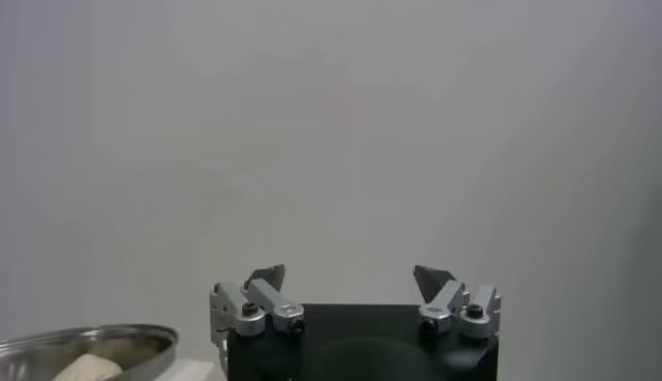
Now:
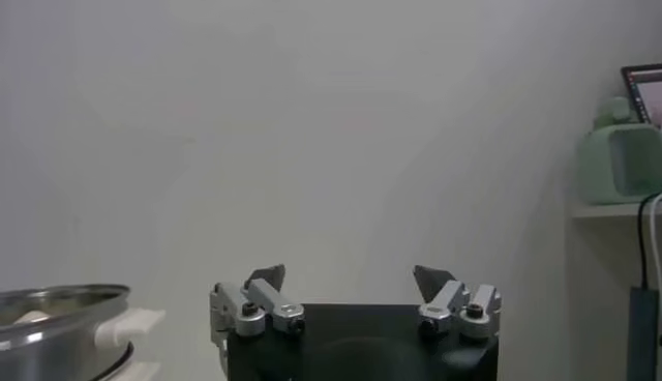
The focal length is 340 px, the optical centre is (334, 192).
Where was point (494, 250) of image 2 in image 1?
[584, 288]
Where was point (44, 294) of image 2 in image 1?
[97, 333]
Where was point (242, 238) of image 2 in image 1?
[292, 271]
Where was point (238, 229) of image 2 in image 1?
[288, 261]
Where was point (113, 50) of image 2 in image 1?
[164, 80]
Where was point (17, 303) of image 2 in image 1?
[71, 342]
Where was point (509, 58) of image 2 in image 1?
[593, 63]
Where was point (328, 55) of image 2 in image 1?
[380, 73]
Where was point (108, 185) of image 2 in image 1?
[159, 215]
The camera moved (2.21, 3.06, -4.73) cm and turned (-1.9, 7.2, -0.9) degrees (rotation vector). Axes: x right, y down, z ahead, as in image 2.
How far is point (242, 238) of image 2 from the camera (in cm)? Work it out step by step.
Same point in image 1: (292, 271)
Lens distortion: small
Corrected for the turn = (292, 271) rotated by (1.9, -7.2, 0.9) degrees = (247, 260)
Parallax in y = 260 - 238 = 22 px
Pixels from centre = 260 - 192 = 68 px
Depth = (focal length · move down - pixels from centre · move ahead) / parallax = (340 · 3.06 - 68 · (-4.73)) / 22 = (1040.4 - (-321.64)) / 22 = 1362.04 / 22 = 61.9 cm
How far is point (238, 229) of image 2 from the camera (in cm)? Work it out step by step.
Same point in image 1: (288, 261)
Lens distortion: small
Corrected for the turn = (288, 261) rotated by (1.9, -7.2, 0.9) degrees = (243, 250)
Parallax in y = 250 - 229 = 21 px
Pixels from centre = 250 - 192 = 58 px
Depth = (focal length · move down - pixels from centre · move ahead) / parallax = (340 · 3.06 - 58 · (-4.73)) / 21 = (1040.4 - (-274.34)) / 21 = 1314.74 / 21 = 62.6 cm
